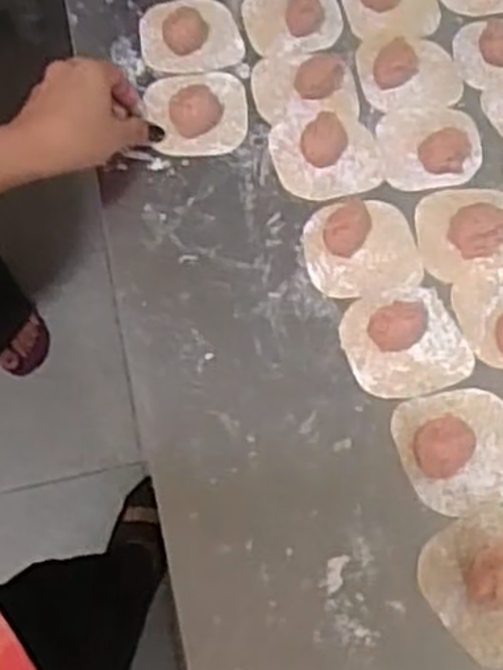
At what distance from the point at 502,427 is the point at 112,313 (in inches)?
40.43

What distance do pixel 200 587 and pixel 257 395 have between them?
4.80 inches

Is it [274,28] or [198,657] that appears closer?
[198,657]

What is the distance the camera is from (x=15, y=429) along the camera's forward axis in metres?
1.400

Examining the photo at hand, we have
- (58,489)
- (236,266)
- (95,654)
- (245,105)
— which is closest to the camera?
(236,266)

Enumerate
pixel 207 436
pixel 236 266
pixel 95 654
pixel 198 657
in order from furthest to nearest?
pixel 95 654
pixel 236 266
pixel 207 436
pixel 198 657

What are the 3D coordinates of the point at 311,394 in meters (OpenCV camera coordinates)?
(0.038, 0.037, 0.574)

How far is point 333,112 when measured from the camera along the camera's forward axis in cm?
67.5

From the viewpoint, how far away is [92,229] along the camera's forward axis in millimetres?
1494

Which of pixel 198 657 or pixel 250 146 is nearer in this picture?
pixel 198 657

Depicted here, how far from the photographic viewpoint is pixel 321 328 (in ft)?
1.967

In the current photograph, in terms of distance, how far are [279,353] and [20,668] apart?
26.0 centimetres

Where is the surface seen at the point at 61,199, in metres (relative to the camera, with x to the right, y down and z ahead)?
(-0.299, -0.216, 1.463)

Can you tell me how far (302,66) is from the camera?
27.70 inches

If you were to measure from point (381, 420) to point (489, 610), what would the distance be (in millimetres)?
128

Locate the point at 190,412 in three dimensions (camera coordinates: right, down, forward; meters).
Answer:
(-0.037, 0.047, 0.570)

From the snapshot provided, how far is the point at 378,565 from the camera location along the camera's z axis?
1.718ft

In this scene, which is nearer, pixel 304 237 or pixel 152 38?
pixel 304 237

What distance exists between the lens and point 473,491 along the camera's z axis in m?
0.540

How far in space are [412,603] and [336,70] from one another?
403 millimetres

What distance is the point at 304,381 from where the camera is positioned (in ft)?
1.903

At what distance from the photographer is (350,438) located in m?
0.560

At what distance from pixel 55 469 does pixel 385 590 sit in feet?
3.090
